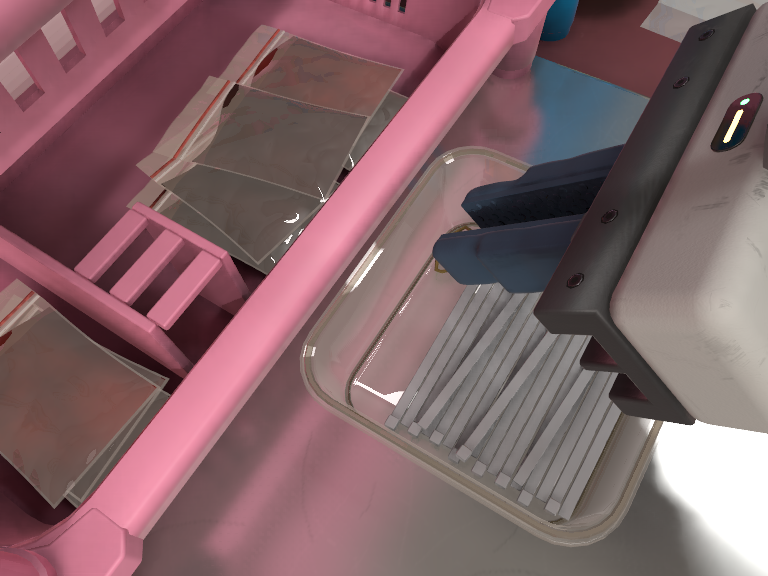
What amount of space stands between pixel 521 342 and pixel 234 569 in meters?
0.146

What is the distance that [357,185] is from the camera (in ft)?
0.845

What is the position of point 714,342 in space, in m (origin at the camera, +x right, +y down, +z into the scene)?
(0.065, 0.011, 0.128)

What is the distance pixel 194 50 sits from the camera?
380 mm

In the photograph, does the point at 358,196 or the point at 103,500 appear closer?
the point at 103,500

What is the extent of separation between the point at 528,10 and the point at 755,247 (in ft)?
0.665

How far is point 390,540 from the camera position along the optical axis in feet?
0.828

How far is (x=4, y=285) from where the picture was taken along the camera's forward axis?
1.031ft

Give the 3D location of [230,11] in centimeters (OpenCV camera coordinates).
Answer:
(-9.2, -16.6, 39.4)

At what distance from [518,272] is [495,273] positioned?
1.0 centimetres

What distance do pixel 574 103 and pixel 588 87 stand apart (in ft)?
0.046

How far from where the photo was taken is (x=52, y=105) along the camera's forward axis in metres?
0.145

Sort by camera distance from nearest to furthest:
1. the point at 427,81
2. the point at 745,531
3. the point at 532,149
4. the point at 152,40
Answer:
the point at 745,531 < the point at 427,81 < the point at 532,149 < the point at 152,40

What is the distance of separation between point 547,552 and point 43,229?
0.277 metres

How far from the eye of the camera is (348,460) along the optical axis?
26.8 cm

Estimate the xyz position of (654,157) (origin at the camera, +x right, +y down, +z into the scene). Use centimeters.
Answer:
(6.9, -3.3, 16.7)

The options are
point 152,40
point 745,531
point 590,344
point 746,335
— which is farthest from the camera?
point 152,40

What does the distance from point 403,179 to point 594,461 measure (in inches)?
5.26

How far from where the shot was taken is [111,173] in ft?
1.121

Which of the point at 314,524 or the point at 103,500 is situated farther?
the point at 314,524

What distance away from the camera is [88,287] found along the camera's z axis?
232mm

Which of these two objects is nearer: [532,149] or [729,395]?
[729,395]

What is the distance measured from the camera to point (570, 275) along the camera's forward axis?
6.26 inches
